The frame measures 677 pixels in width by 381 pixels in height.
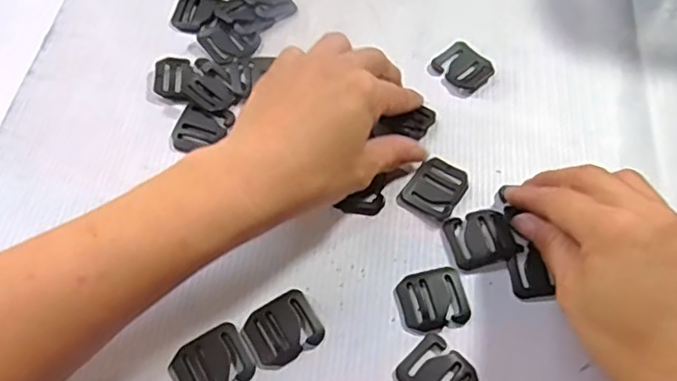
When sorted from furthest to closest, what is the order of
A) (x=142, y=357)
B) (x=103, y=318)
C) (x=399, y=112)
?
(x=399, y=112) > (x=142, y=357) > (x=103, y=318)

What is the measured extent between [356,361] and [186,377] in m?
0.08

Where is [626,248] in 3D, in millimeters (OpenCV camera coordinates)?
(121, 24, 246)

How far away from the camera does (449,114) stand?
36.6cm

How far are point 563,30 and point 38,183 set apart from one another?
34.9cm

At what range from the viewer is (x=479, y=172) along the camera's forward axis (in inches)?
13.65

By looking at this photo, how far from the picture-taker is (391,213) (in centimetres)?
33.1

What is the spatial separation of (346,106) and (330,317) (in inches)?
4.25

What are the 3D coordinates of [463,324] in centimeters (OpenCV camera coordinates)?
(6.5, 6.9, 30.3)

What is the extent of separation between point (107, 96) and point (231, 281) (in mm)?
145

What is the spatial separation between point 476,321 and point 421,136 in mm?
115

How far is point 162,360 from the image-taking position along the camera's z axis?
28.6 centimetres

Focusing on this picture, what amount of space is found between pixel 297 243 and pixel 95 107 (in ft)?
0.49

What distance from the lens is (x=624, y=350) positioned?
242 mm

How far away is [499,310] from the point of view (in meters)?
0.31

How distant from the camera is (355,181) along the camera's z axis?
29.3cm

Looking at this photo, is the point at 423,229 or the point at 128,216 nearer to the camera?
the point at 128,216

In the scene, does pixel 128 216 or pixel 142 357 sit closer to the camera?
pixel 128 216

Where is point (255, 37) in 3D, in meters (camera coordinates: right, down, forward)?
(-0.055, -0.100, 0.383)

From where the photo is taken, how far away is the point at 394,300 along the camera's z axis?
30.7cm

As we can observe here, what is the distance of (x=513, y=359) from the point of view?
296 millimetres

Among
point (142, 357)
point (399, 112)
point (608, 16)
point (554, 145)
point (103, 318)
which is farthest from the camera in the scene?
point (608, 16)

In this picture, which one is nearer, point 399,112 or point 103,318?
point 103,318
